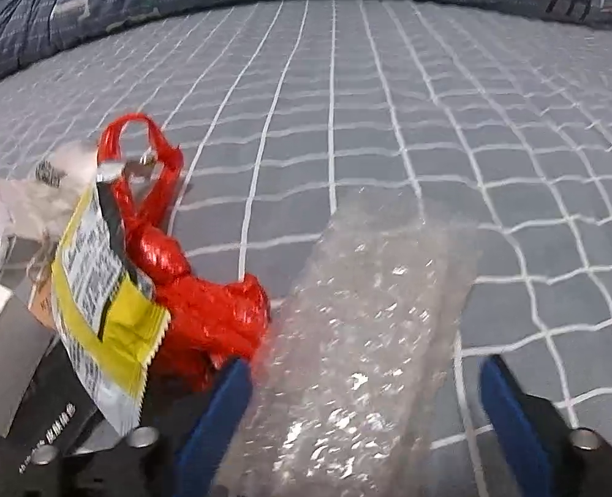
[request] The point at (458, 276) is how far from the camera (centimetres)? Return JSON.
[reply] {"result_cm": 17.4}
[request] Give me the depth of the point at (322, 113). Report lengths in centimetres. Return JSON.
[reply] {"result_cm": 29.1}
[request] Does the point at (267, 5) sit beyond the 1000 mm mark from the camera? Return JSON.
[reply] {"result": false}
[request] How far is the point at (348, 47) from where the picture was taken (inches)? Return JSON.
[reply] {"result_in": 16.5}
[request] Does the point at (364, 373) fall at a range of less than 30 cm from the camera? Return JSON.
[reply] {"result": true}
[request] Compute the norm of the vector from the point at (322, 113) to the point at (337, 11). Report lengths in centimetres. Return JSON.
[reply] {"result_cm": 40.5}
